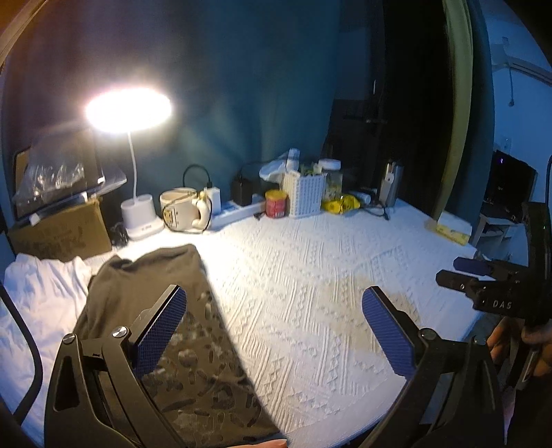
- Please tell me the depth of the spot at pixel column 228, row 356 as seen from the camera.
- 22.1 cm
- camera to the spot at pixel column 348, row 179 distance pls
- 82.9 cm
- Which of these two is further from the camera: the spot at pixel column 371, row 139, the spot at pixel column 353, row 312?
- The spot at pixel column 371, row 139
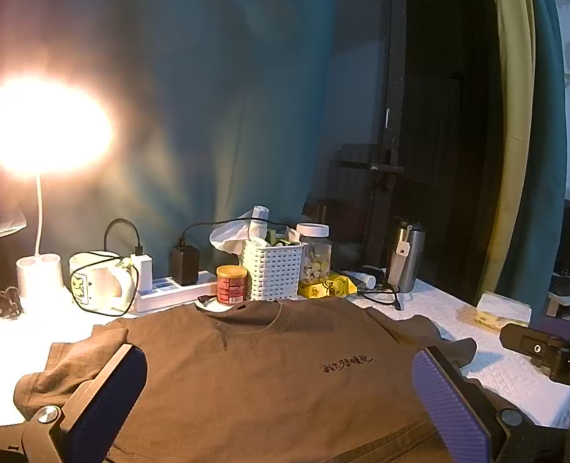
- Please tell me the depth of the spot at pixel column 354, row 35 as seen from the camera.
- 70.7 cm
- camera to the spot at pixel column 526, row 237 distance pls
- 92.1 cm
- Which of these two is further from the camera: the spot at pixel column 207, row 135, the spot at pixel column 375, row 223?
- The spot at pixel column 375, row 223
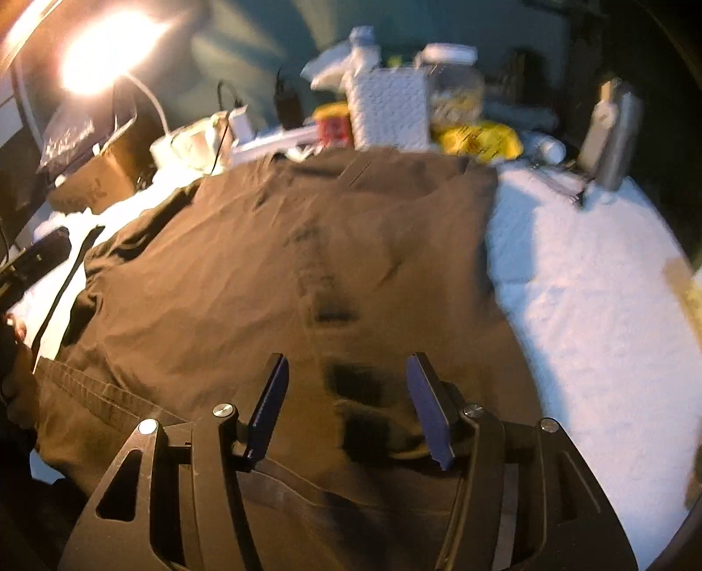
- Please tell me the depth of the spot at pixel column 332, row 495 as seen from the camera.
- 10.4 cm
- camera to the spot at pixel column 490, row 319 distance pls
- 14.4 cm
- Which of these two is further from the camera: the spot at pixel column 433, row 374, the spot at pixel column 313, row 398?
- The spot at pixel column 313, row 398
